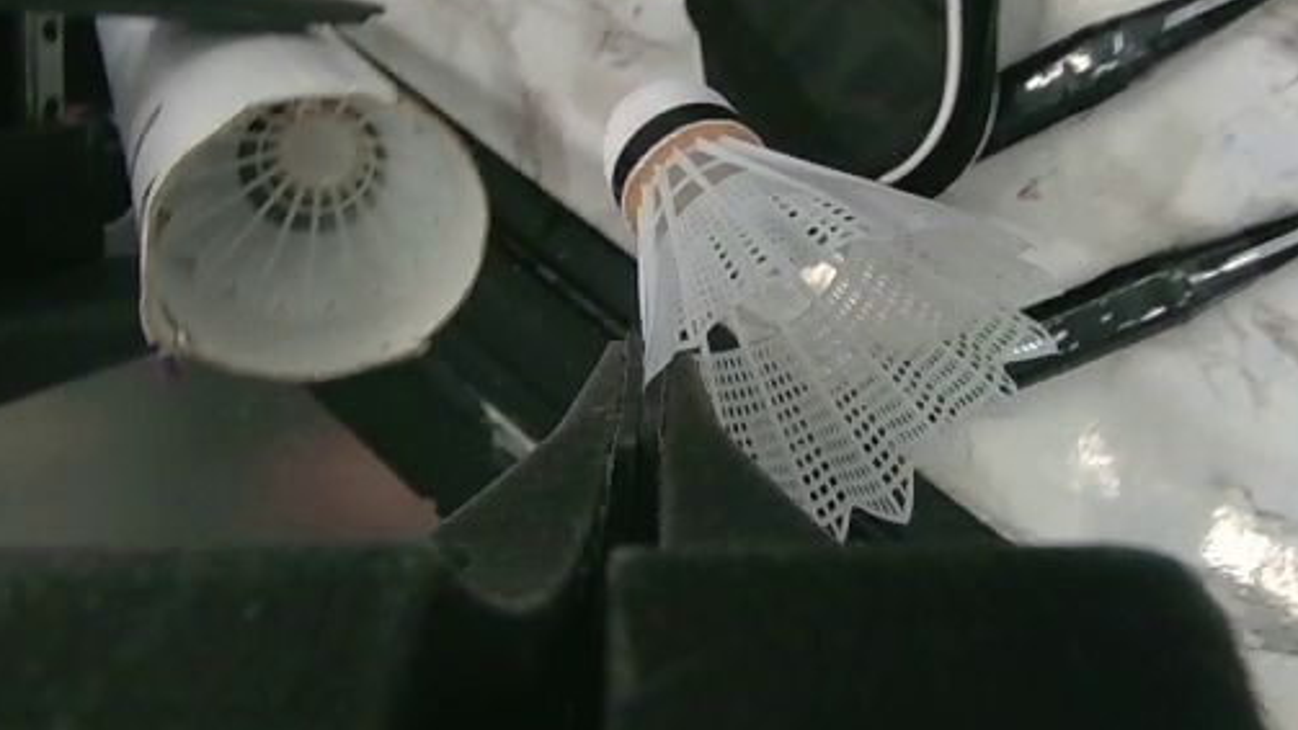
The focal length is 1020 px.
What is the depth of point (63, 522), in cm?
58.8
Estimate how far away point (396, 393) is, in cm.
47.6
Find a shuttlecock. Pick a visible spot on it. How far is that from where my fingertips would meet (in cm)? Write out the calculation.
Where the fingertips would meet: pixel (651, 356), depth ≈ 14.9 cm
Shuttlecock: pixel (310, 202), depth ≈ 23.4 cm
Forward = object depth - fingertip depth = 23.4 - 14.9 = 8.5 cm
Right of the fingertips ≈ -8.2 cm
Down from the fingertips ≈ -2.4 cm
Distance = √(forward² + right² + down²) = √(8.5² + (-8.2)² + (-2.4)²) = 12.1 cm
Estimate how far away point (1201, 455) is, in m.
0.33
